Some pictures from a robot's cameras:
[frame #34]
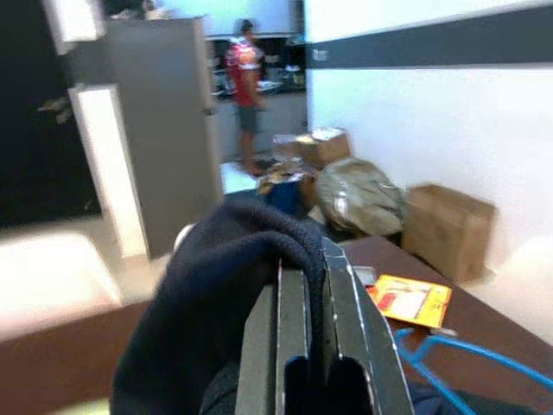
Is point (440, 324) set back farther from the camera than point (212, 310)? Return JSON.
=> {"estimate": true}
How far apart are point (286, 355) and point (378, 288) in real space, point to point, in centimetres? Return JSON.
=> {"estimate_cm": 67.5}
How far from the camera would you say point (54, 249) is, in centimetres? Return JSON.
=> {"estimate_cm": 76.3}
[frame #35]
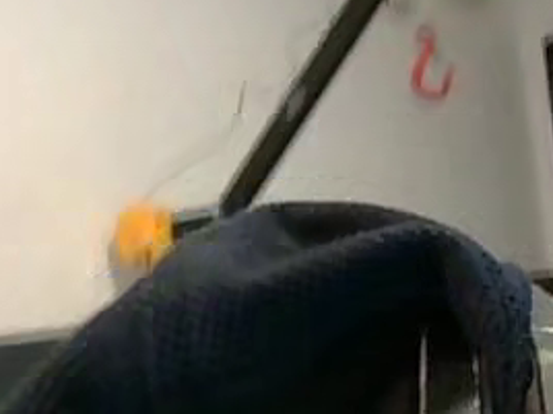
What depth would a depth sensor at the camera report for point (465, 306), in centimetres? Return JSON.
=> {"estimate_cm": 8.1}
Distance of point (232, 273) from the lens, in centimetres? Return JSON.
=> {"estimate_cm": 9.7}
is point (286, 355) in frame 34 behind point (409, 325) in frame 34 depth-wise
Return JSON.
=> {"estimate": false}
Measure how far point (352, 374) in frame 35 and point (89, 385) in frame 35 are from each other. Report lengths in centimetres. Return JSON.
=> {"estimate_cm": 2.7}
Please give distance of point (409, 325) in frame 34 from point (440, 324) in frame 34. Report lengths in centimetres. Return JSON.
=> {"estimate_cm": 5.1}
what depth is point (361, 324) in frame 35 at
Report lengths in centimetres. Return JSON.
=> {"estimate_cm": 8.8}
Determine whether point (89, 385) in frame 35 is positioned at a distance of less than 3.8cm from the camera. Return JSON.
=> {"estimate": false}
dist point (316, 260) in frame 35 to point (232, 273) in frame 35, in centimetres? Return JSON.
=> {"estimate_cm": 1.1}
